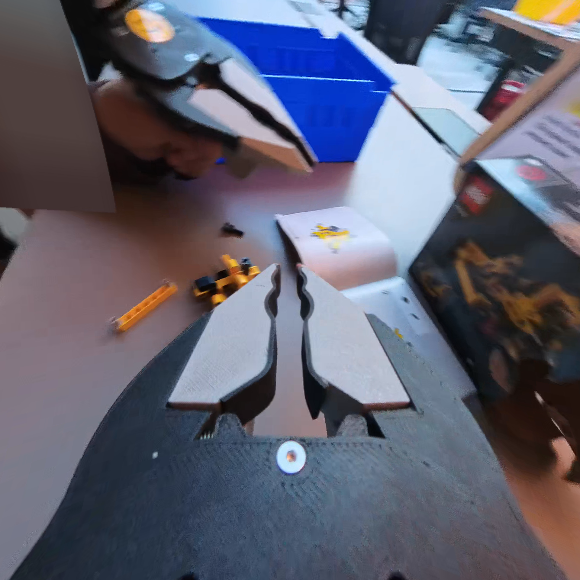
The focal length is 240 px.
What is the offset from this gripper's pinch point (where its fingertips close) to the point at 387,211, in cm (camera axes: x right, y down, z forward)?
(12.9, -9.0, 16.8)

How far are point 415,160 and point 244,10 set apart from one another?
3.460 ft

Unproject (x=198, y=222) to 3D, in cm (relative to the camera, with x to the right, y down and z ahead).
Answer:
(-10.3, -7.6, 27.3)

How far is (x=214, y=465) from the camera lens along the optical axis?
0.048m

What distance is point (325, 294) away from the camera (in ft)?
0.351

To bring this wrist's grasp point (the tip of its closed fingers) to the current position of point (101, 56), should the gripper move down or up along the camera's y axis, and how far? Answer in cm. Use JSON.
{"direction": "up", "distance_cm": 14.0}

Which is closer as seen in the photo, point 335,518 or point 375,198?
point 335,518

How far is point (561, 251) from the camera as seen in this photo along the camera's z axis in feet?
0.423

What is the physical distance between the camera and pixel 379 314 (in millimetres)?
228

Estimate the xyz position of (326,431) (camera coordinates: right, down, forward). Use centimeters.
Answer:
(2.6, 10.2, 17.4)

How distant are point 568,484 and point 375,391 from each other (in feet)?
0.756

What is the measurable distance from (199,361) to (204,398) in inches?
0.54

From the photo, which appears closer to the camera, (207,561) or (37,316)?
(207,561)

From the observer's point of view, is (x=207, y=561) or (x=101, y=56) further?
(x=101, y=56)

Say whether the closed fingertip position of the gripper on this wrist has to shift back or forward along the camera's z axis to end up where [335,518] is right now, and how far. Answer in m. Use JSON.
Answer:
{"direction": "back", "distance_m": 0.111}

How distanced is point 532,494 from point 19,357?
1.234ft

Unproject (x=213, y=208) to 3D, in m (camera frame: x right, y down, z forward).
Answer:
(-0.091, -0.097, 0.288)

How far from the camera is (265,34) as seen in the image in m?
0.375

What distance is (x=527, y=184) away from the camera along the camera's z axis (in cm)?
15.1

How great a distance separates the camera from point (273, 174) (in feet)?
1.107

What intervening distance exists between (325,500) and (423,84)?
84.9 cm

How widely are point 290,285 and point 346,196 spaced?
0.168m

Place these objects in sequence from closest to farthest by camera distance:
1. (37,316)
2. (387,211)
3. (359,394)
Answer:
(359,394) → (37,316) → (387,211)

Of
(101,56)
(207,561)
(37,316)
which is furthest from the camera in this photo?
(37,316)

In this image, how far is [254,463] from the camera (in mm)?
49

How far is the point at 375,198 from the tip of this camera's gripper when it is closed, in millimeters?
241

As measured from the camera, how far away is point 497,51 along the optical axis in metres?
3.783
